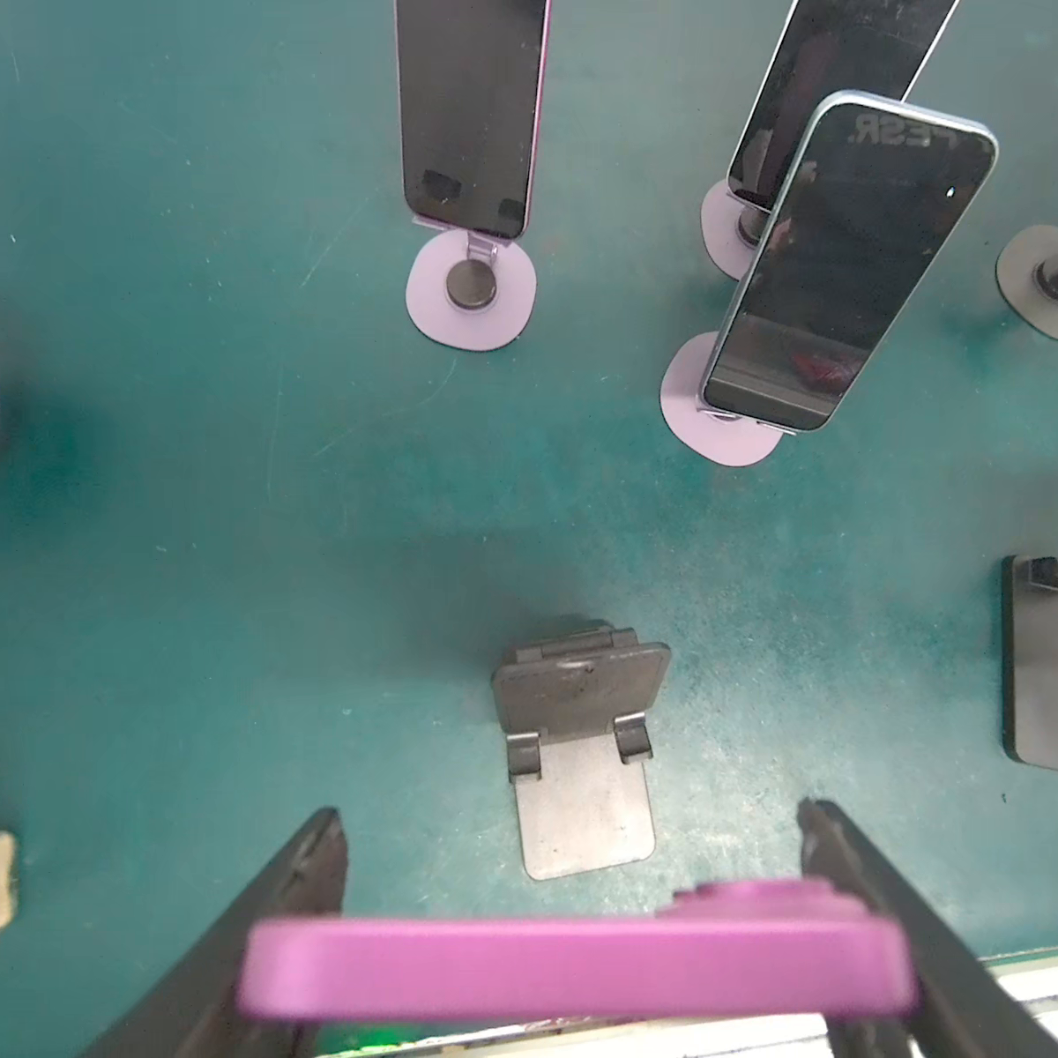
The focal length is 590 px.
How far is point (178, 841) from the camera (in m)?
0.30
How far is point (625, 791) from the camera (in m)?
0.32
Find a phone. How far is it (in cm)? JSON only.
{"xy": [886, 174], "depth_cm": 23.0}
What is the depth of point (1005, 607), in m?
0.35
